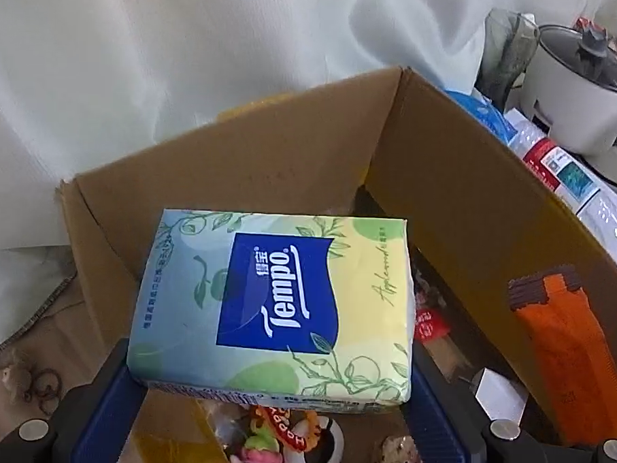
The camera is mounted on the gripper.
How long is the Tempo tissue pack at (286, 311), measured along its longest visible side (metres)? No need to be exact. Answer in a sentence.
In real life, the Tempo tissue pack at (286, 311) is about 0.07 metres long.

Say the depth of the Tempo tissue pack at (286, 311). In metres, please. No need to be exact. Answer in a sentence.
Measured from the camera, the Tempo tissue pack at (286, 311) is 0.10 metres away.

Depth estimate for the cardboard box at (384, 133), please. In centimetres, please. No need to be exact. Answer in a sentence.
The z-distance from the camera to the cardboard box at (384, 133) is 31 centimetres.

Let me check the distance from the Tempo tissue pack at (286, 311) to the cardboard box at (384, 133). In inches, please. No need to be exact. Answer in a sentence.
The segment joining the Tempo tissue pack at (286, 311) and the cardboard box at (384, 133) has a length of 10 inches.

